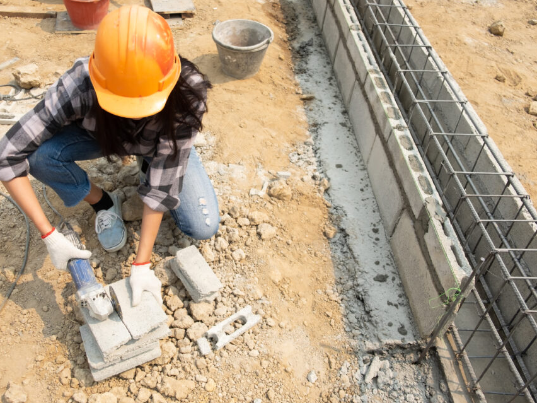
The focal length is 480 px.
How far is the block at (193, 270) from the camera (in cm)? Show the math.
Edge pixels: (179, 249), (213, 300)
Real size: about 19.8 cm
Size in pixels = sqrt((213 - 179)^2 + (300 - 249)^2) = 61 px
Distance from the camera = focal length * real size / size in pixels = 480 * 19.8 / 61 = 155.8 cm
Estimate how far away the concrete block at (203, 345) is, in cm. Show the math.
Edge pixels: (200, 337), (208, 354)
Real size: about 5.5 cm
Size in pixels = sqrt((208 - 200)^2 + (354 - 337)^2) = 19 px
Distance from the camera = focal length * real size / size in pixels = 480 * 5.5 / 19 = 138.9 cm
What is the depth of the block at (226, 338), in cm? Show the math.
Edge pixels: (211, 348), (260, 315)
Real size: about 18.0 cm
Size in pixels = sqrt((260 - 211)^2 + (348 - 315)^2) = 59 px
Distance from the camera = focal length * real size / size in pixels = 480 * 18.0 / 59 = 146.4 cm
